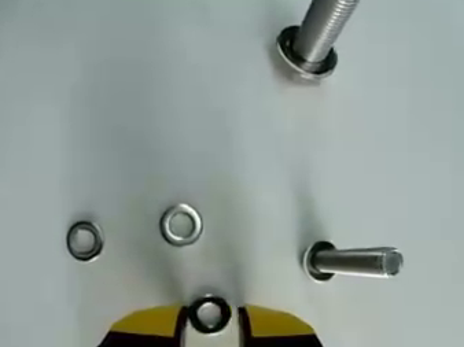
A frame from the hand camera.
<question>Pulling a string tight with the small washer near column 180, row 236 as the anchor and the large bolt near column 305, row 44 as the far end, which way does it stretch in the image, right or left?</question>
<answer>right</answer>
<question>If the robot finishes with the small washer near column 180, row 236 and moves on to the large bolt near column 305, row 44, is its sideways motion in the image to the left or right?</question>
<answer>right</answer>
